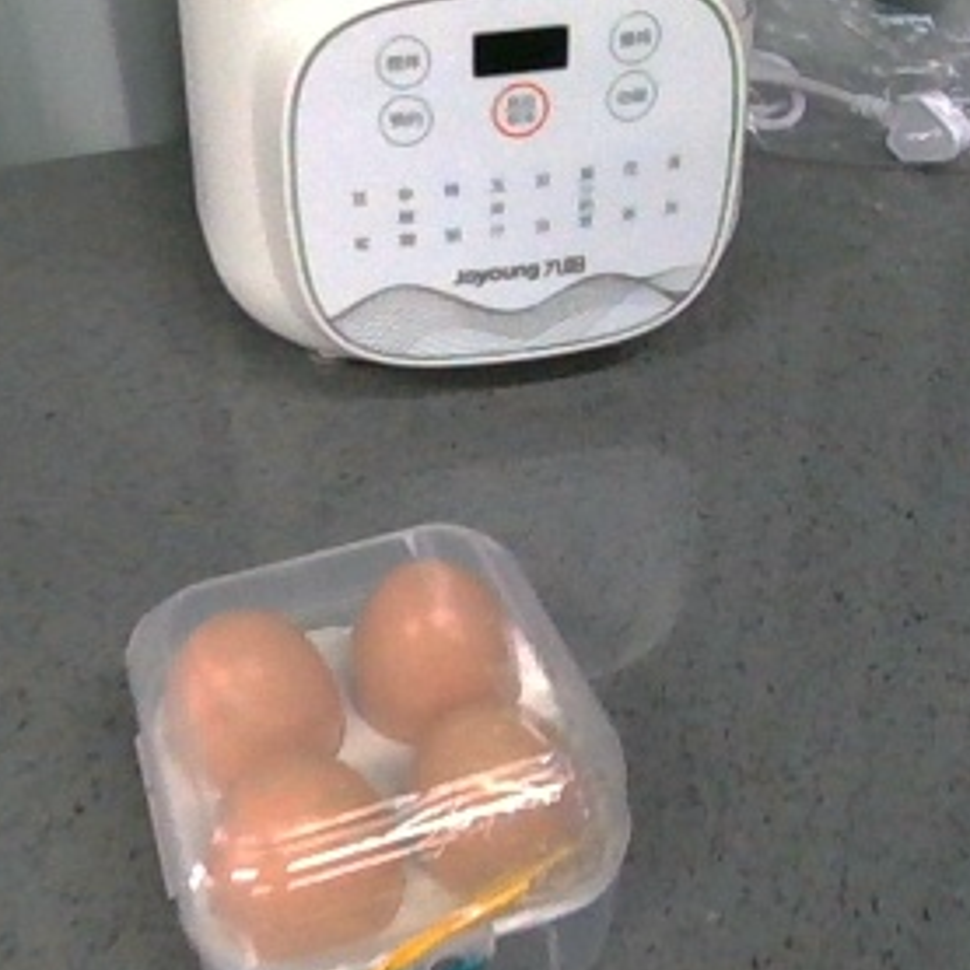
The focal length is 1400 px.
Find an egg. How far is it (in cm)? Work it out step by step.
Pixel: (428, 632)
Edges: (356, 673), (502, 614)
Span in pixels = √((502 - 356)² + (673 - 614)²) = 157 px
Physical span ≈ 3.7 cm
Depth = focal length · physical span / span in pixels = 1400 · 3.7 / 157 = 33.0 cm
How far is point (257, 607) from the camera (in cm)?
33.4
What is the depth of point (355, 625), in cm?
33.2
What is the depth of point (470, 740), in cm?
29.9
